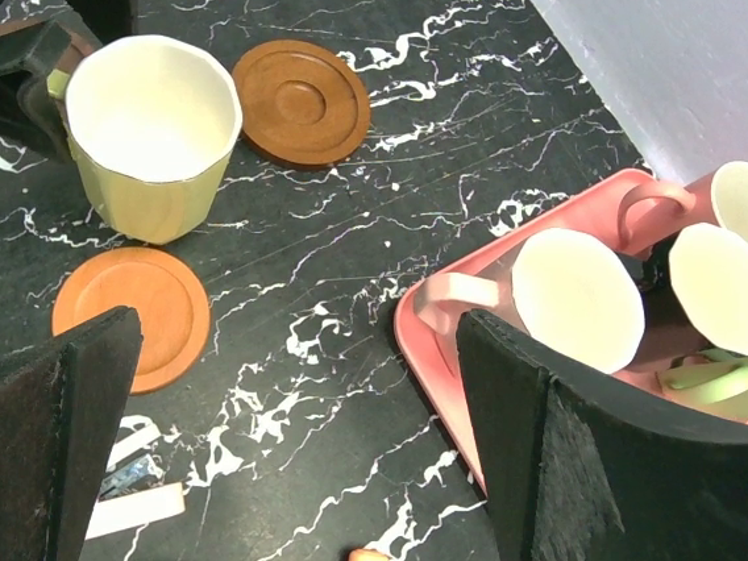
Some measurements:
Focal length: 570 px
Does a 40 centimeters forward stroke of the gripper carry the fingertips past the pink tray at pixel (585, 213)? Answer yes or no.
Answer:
yes
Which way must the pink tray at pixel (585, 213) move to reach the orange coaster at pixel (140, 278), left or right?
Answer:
left
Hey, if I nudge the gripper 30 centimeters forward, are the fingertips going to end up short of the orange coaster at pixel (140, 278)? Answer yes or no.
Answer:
no
